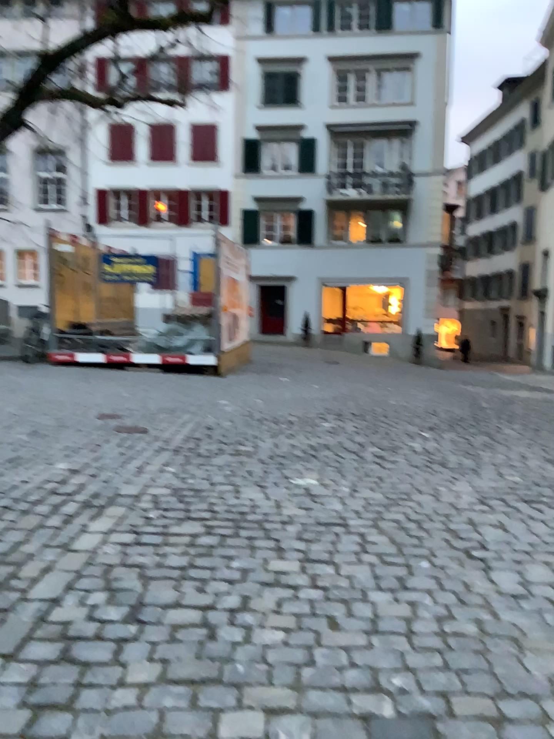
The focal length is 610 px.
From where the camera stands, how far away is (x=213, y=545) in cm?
311

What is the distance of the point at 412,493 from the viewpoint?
13.5 feet

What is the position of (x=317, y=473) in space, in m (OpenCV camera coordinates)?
(0.31, 0.83, 4.51)

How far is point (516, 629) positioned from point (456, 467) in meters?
2.42

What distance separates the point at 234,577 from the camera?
2756 millimetres

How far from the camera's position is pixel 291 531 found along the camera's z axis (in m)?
3.34

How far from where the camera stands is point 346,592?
8.71 ft

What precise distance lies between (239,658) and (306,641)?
0.27m

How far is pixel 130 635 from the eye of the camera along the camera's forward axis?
2.26m

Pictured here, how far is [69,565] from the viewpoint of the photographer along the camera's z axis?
283 centimetres

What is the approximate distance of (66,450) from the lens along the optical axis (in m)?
4.67

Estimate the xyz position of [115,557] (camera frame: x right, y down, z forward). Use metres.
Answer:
(-0.78, 0.95, 2.93)

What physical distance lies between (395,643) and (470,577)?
0.77m

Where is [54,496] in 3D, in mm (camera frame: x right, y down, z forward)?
(-1357, 829, 3719)

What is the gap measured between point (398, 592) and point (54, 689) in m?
1.45

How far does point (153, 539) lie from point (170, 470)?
4.09 feet

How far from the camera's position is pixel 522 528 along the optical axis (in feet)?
11.6
